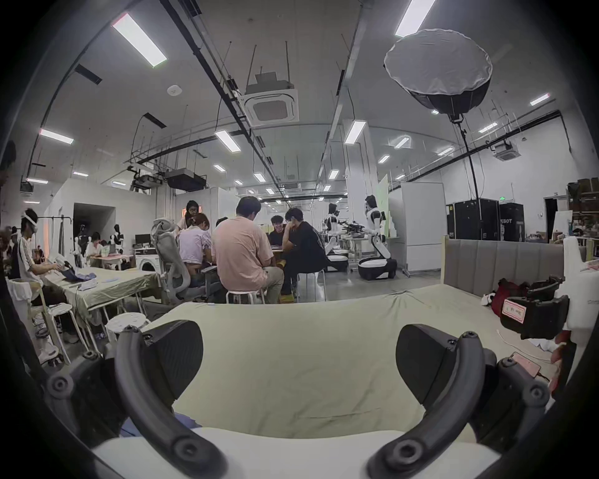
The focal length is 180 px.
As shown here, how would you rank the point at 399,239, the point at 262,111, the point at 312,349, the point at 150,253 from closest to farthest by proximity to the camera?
the point at 312,349 < the point at 150,253 < the point at 262,111 < the point at 399,239

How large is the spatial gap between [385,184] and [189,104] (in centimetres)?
554.0

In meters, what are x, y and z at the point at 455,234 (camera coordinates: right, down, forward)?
(3.982, -0.144, 3.386)

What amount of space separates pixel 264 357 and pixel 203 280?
51.58 inches

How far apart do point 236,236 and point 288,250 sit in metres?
0.737

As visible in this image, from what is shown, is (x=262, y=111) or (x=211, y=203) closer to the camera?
(x=262, y=111)

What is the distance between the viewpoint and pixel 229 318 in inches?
34.83

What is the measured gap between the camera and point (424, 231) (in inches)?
112.22

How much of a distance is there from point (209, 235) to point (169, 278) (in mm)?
615

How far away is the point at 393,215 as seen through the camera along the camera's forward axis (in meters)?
3.472

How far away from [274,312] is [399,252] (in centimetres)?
320.5

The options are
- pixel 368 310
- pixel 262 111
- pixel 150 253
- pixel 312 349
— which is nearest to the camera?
pixel 312 349

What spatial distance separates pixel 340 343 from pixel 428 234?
3.230m

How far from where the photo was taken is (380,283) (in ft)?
9.255

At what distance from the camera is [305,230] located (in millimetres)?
2049

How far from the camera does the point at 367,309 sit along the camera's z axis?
91.5cm

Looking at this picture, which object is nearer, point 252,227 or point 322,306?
point 322,306

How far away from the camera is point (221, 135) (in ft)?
10.803

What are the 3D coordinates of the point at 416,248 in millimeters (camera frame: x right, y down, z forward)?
(2196, 147, 2901)

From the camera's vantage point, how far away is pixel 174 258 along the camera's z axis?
136.1 centimetres

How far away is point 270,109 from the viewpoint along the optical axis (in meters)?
2.516

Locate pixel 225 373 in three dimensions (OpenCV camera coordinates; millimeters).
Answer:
(-251, 451, 454)
